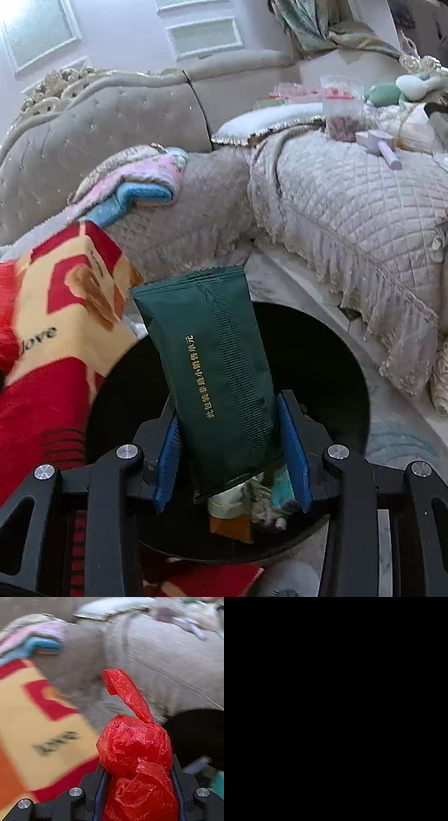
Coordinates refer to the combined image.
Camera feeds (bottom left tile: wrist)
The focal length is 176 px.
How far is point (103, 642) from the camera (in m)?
1.060
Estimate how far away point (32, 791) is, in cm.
15.0
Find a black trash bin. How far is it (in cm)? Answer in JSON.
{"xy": [215, 748], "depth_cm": 30.7}
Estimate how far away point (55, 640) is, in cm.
80.2
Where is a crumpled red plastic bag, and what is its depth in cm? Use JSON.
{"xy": [138, 759], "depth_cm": 9.1}
